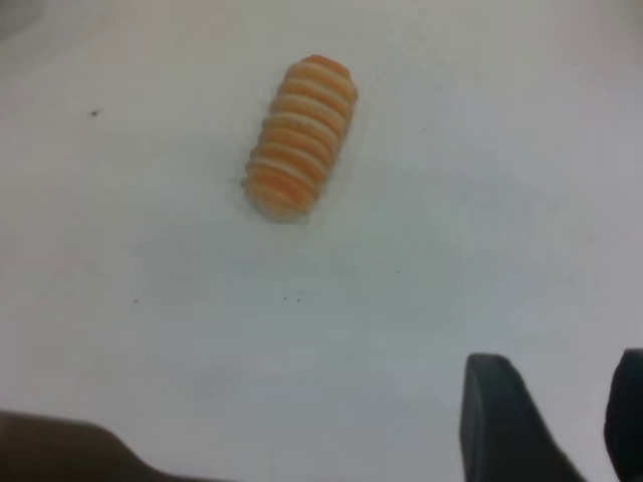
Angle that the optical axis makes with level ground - 64°
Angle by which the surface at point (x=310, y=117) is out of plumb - 81°
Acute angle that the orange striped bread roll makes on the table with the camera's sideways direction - 71°
